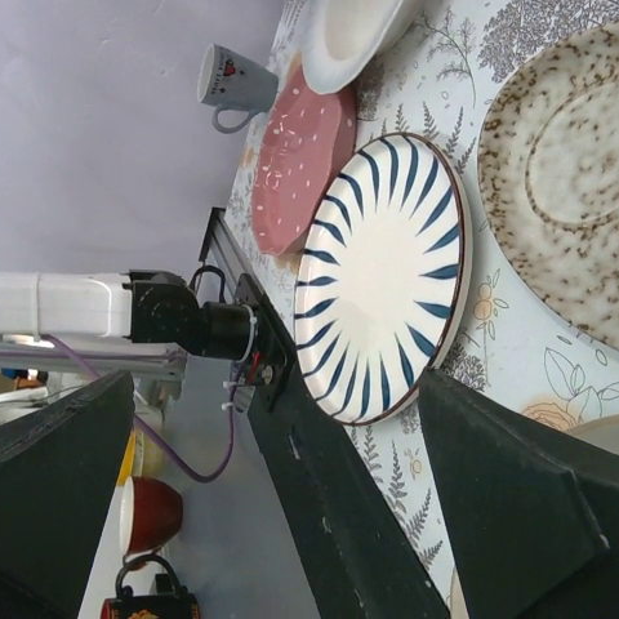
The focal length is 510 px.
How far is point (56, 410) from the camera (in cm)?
10.6
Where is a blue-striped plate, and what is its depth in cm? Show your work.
Location: (387, 265)
Endpoints: (350, 423), (416, 136)
Size in the image = sqrt((416 - 350)^2 + (423 - 136)^2) = 294 px
Physical size ≈ 19.4 cm
Depth = focal length * physical size / size in the image = 510 * 19.4 / 294 = 33.7 cm
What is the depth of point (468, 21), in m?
0.314
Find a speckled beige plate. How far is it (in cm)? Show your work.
Location: (584, 155)
Endpoints: (585, 32), (585, 329)
Size in the image = 329 - 32 = 297 px
Physical size ≈ 12.8 cm
Depth = focal length * physical size / size in the image = 510 * 12.8 / 297 = 22.0 cm
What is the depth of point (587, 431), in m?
0.169
